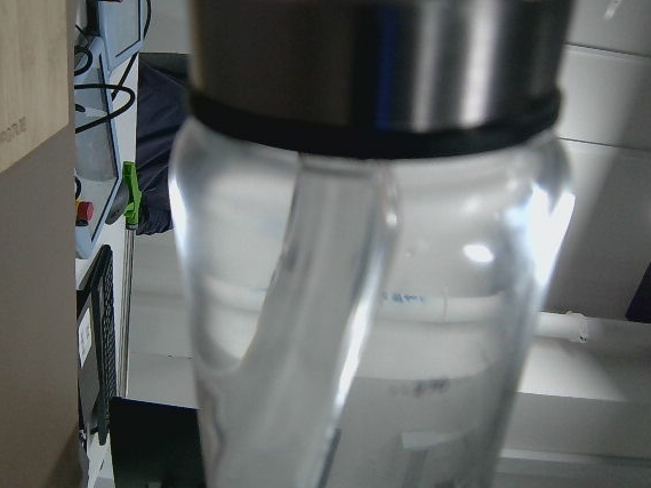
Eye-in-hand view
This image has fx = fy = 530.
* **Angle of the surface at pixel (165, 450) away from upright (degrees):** 1
